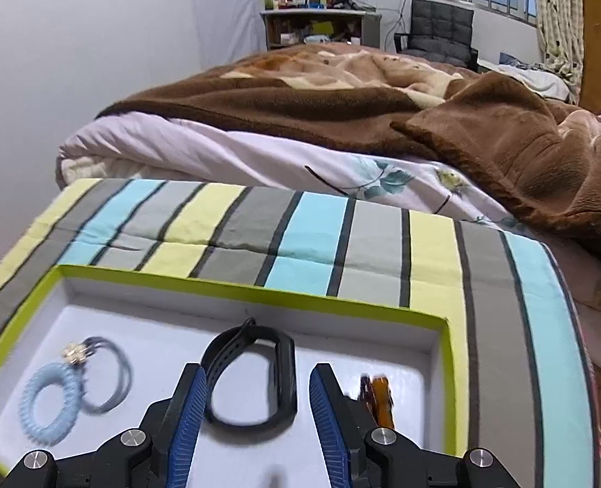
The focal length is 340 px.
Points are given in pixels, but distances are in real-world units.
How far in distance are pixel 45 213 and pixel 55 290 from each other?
0.18 metres

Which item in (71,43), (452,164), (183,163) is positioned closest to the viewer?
(452,164)

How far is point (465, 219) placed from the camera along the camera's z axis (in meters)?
0.40

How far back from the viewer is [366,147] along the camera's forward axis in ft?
1.69

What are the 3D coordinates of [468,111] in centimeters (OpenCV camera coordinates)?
(32.0, -25.6, 53.6)

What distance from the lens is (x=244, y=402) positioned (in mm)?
165

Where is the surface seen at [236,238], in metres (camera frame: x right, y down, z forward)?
(-0.051, -0.005, 0.267)

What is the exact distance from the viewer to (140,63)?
4.201 ft

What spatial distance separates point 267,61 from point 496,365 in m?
0.95

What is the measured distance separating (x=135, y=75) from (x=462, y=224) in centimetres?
154.1

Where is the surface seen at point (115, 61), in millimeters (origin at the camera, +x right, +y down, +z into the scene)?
(-765, -844, 1149)

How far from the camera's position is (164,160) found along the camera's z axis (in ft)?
1.68

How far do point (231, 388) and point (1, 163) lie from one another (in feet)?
4.18

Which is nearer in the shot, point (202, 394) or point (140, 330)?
point (202, 394)

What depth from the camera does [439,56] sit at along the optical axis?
1.76 meters

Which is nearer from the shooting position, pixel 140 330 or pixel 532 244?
pixel 140 330

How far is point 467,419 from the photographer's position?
0.16 meters

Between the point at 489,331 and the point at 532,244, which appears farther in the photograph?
the point at 532,244

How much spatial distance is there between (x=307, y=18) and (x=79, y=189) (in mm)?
2361

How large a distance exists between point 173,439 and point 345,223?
0.23 meters

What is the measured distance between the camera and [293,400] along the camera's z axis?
0.15m

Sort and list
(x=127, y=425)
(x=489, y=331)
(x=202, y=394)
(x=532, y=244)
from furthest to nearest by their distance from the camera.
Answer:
(x=532, y=244) → (x=489, y=331) → (x=127, y=425) → (x=202, y=394)

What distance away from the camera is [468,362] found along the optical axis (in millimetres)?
185
